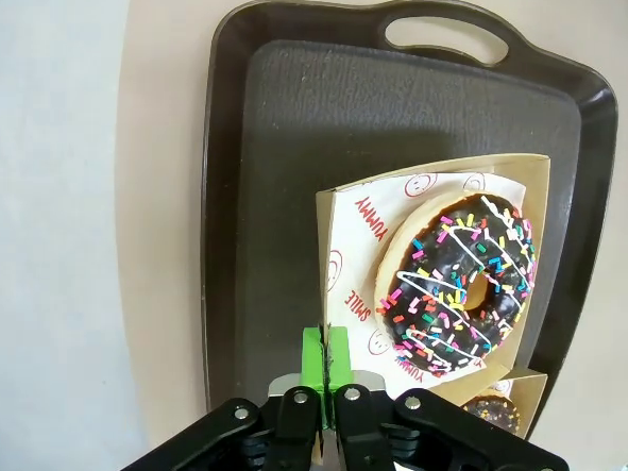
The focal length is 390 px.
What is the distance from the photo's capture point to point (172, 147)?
23.4cm

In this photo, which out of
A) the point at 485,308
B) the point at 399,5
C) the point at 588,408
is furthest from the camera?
the point at 588,408

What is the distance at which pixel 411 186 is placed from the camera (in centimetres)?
14.9

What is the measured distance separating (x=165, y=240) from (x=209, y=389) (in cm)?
11.0

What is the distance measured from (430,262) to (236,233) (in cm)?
13.7

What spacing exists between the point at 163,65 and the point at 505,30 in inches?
8.60

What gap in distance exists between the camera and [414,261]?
15.1 centimetres

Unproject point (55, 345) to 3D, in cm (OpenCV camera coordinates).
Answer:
(-22.7, 9.6, 27.5)

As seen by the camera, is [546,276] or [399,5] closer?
[399,5]

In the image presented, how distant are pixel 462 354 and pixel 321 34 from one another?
197 millimetres

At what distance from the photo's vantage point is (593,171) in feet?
0.77

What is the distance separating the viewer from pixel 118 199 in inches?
9.44

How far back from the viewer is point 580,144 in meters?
0.24

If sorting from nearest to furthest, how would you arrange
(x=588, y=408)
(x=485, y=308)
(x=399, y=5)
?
(x=485, y=308), (x=399, y=5), (x=588, y=408)

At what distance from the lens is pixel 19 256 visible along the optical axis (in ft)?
0.83

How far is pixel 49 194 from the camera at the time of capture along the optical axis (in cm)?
24.1

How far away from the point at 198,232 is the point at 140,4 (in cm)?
16.3

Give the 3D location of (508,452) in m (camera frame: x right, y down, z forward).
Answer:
(0.045, 0.050, 0.071)

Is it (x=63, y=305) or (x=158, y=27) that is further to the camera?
(x=63, y=305)

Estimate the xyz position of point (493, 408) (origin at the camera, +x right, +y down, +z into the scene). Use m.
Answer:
(0.139, 0.135, 0.256)

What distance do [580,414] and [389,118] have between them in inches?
14.82

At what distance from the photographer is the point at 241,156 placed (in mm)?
235

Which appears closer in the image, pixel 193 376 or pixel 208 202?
pixel 208 202
